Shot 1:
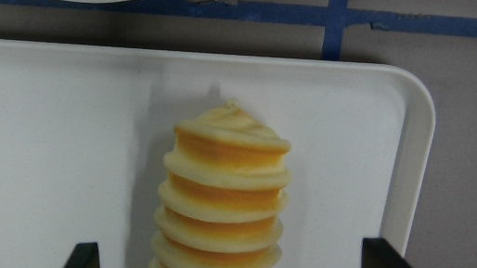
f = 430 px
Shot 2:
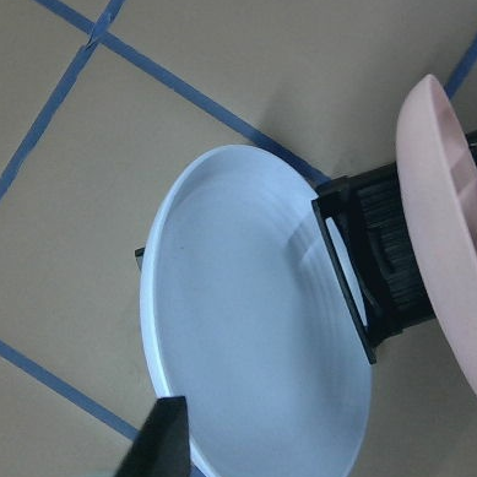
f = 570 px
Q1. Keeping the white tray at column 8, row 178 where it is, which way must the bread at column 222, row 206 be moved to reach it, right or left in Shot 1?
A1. Left

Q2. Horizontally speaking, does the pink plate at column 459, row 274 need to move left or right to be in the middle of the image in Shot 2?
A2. Left

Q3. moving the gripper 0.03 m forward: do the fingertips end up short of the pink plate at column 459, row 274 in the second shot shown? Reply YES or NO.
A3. YES

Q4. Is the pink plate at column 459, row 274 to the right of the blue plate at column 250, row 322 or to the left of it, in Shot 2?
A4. Right

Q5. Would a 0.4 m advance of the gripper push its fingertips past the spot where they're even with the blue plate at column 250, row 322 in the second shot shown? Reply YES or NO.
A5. YES

